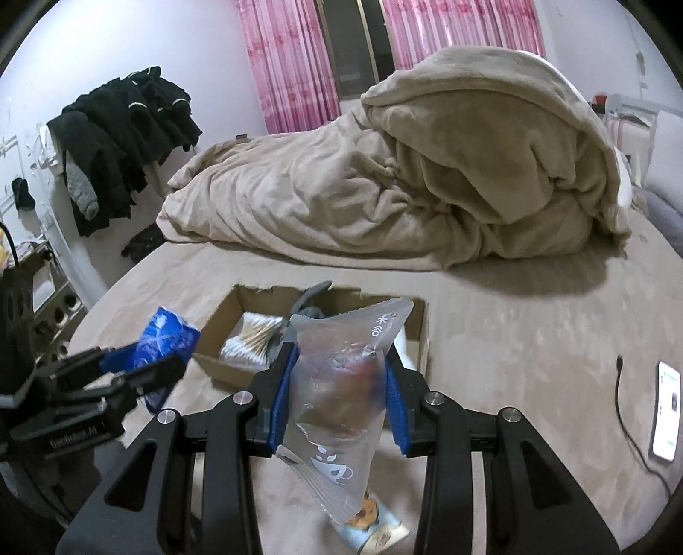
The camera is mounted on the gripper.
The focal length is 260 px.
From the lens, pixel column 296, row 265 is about 49.3 cm away.
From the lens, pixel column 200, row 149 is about 195.1 cm away.
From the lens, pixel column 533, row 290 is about 32.8 cm away.
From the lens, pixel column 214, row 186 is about 60.3 cm away.
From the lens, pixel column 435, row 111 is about 25.7 cm away.
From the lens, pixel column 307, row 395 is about 9.7 cm away.
